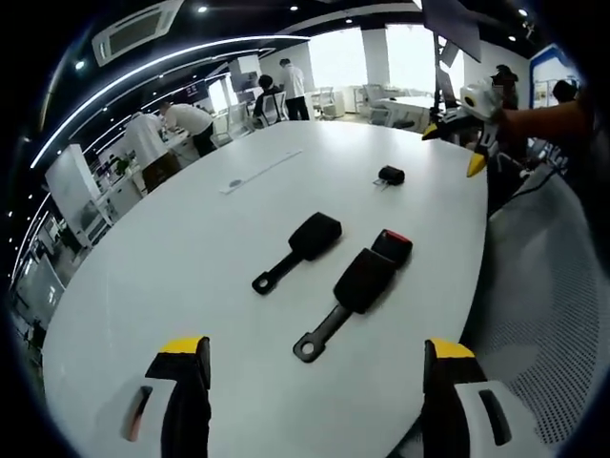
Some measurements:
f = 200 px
The z-distance from the camera to the spot at 344,243 is 12 inches.
The spot at 203,231 is farther from the camera than the spot at 217,287 by 4 inches.
The estimated depth of the spot at 157,260 from the camera is 13 inches.
From the lens, the spot at 323,415 is about 6 inches away.
From where the picture was taken, the spot at 382,129 is about 27 inches away.
